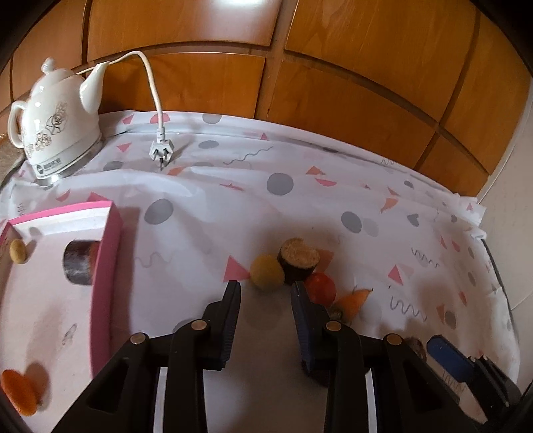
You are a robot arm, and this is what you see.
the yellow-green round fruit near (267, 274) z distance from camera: 15 centimeters
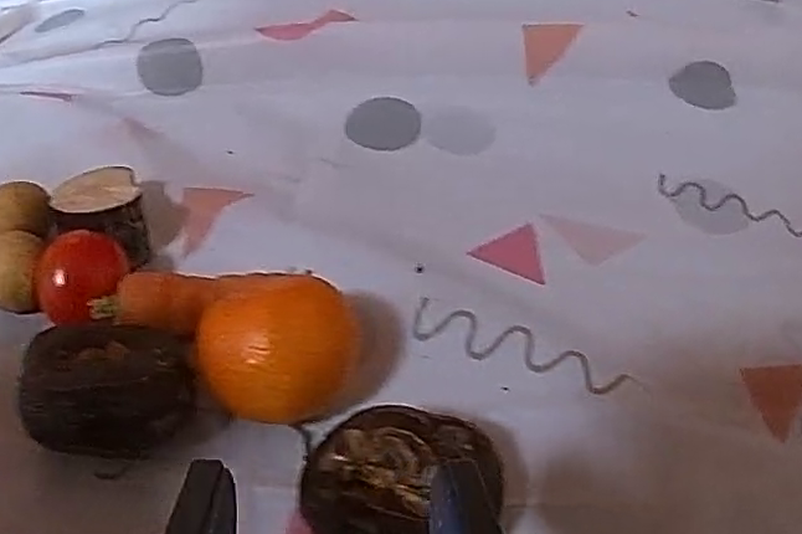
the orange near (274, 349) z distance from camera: 18 centimeters
